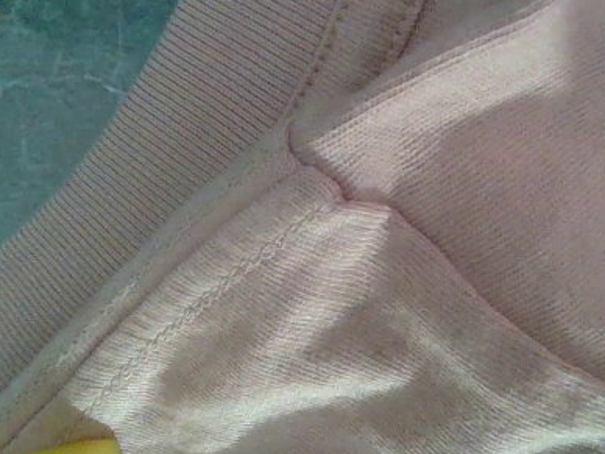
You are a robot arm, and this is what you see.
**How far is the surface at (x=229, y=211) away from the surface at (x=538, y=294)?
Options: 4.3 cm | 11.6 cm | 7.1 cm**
4.3 cm

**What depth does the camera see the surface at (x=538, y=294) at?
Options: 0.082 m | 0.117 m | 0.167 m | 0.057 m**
0.082 m

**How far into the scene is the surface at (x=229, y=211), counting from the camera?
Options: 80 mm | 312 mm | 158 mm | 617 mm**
80 mm

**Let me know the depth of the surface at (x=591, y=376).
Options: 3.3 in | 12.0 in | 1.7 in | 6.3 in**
3.3 in

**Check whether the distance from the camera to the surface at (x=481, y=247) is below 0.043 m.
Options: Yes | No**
No

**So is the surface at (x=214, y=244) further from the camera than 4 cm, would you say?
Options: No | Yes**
Yes

